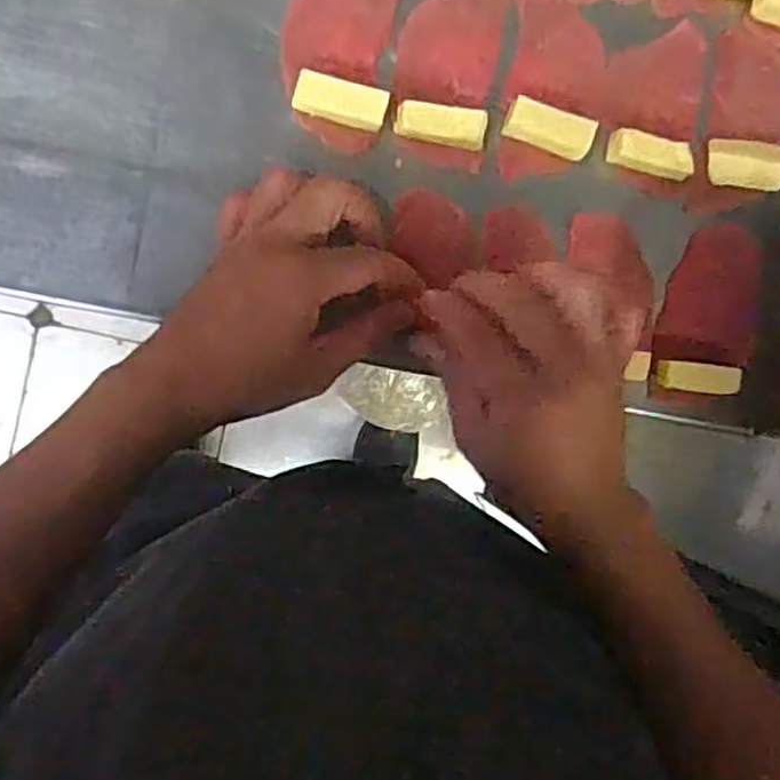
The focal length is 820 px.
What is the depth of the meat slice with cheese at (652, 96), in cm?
46.3
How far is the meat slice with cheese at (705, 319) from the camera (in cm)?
47.7
